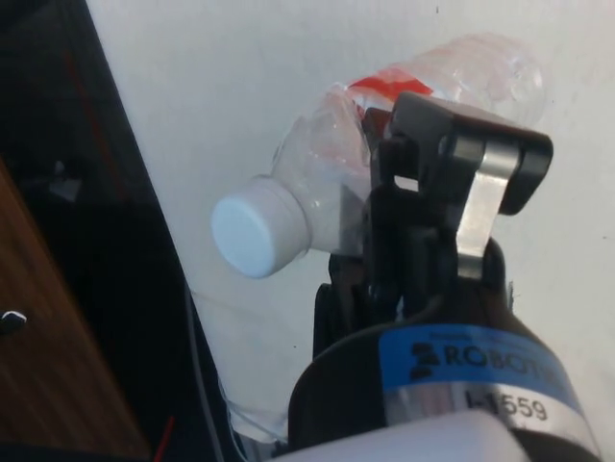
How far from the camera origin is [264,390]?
838 mm

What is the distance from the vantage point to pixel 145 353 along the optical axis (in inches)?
55.13

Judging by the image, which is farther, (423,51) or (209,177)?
(209,177)

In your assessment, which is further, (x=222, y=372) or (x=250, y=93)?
(x=222, y=372)

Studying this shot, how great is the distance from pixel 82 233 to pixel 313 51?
1537 millimetres

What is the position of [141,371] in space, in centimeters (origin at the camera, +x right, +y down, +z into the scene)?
(-37.0, 28.6, 129.6)

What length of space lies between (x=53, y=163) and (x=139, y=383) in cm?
78.0

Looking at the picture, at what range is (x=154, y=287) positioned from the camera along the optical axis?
1.760 metres

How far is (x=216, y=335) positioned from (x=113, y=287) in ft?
3.591

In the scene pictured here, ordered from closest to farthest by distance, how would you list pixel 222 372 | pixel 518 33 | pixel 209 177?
pixel 518 33, pixel 209 177, pixel 222 372

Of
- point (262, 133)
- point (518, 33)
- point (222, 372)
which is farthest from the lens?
point (222, 372)

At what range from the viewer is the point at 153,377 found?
125.2 centimetres

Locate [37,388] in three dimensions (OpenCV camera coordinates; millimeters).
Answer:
(-467, 253, 1016)

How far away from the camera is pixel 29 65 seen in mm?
1485

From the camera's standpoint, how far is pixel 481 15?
1.482 feet

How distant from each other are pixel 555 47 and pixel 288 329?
17.39 inches

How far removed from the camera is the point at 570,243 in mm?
580

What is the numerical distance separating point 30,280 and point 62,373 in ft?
0.715

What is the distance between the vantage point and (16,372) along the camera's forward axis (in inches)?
39.05

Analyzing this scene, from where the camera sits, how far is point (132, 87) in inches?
21.45

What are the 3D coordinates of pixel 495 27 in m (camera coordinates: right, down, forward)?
(0.144, -0.165, 0.456)

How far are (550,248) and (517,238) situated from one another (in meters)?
0.034

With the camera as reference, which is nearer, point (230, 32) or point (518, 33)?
point (518, 33)
